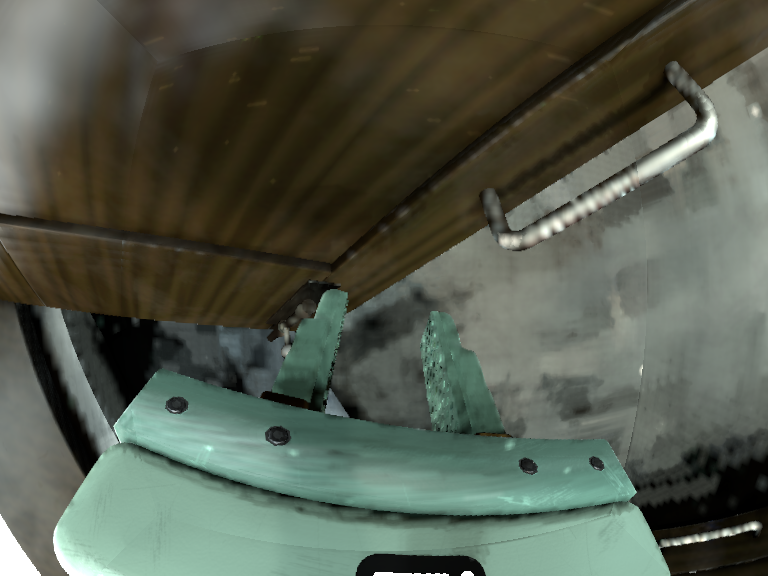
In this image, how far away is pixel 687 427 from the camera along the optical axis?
490 mm

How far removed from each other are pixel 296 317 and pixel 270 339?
0.075 metres

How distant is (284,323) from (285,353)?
0.028 meters

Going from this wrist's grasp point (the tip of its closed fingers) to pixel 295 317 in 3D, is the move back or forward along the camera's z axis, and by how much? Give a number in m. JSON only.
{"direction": "forward", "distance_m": 0.131}

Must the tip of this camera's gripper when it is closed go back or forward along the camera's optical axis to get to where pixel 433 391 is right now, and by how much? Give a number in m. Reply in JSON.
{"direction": "back", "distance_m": 0.036}

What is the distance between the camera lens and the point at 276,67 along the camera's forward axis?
0.310ft

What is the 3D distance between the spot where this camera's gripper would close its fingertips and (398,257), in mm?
87

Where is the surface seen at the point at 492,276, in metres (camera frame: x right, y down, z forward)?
(0.239, -0.025, 0.712)

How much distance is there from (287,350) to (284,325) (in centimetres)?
2.5

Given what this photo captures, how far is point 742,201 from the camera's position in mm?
318

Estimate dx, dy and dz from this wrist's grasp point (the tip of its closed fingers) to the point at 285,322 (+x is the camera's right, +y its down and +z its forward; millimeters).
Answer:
(-92, 17, 148)

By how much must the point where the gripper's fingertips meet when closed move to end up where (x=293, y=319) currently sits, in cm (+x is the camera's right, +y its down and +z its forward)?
(-8.0, 1.3, 13.5)

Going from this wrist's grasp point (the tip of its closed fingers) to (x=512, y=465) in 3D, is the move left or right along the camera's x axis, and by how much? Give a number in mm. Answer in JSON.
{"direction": "right", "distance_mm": 26}

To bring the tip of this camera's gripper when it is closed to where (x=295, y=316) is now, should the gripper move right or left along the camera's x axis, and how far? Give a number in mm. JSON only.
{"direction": "left", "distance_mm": 77}

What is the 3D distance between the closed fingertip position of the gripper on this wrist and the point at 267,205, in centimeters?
8.7

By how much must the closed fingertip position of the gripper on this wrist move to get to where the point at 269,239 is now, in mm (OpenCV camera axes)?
(-72, -45, 46)

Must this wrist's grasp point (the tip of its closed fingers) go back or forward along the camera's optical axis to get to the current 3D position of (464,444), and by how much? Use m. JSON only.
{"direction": "back", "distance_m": 0.090}

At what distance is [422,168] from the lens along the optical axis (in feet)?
0.521

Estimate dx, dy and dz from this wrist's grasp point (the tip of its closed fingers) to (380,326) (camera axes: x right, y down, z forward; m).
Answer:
(-0.011, 0.102, 0.856)

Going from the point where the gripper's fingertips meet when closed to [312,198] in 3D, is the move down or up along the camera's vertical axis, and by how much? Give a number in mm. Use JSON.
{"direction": "up", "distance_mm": 62}
